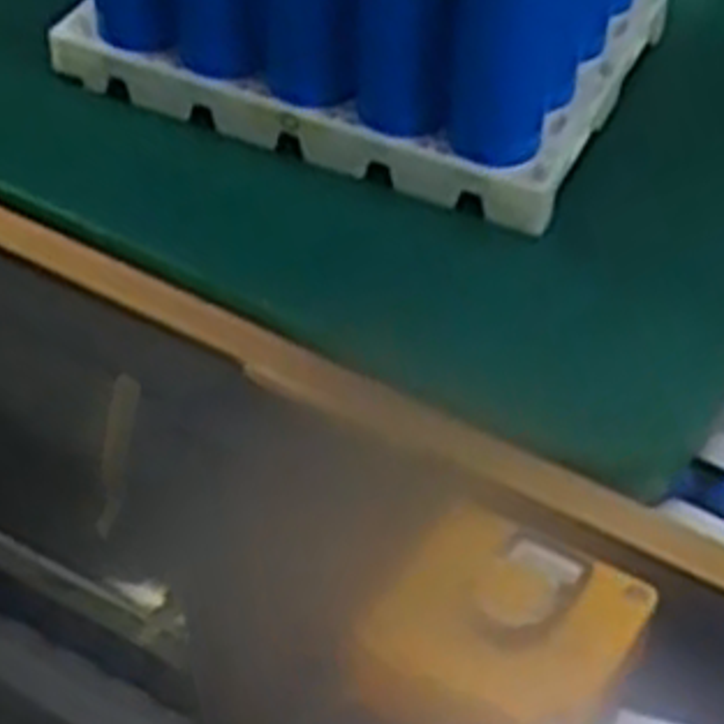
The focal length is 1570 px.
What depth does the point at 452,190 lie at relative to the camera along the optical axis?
0.647 metres

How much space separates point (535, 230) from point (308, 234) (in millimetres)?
113

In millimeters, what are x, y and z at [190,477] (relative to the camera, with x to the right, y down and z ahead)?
(-74, 50, 696)

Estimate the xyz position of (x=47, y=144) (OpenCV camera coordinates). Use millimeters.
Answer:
(-147, -102, 748)

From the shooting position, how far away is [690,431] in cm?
58.9

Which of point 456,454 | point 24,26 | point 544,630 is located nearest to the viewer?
point 544,630

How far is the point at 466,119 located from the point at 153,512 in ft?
0.767

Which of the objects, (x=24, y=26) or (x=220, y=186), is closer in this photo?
(x=220, y=186)

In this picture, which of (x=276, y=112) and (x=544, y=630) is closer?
(x=544, y=630)

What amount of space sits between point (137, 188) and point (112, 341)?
0.117 m

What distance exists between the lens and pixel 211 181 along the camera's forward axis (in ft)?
2.334

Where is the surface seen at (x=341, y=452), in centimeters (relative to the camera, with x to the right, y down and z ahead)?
(-0.8, 3.5, 61.9)

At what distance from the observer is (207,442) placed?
2.216 feet

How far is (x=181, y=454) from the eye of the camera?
69.0cm

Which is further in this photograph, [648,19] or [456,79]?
[648,19]

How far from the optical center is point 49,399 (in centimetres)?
73.0

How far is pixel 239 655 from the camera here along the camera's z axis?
73.1cm

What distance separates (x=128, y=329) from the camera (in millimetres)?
644

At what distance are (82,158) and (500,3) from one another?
25.8cm

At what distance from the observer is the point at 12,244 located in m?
0.654

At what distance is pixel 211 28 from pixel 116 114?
0.212 ft

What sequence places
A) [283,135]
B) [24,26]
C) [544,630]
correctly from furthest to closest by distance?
[24,26] > [283,135] > [544,630]

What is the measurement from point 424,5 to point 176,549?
0.916ft
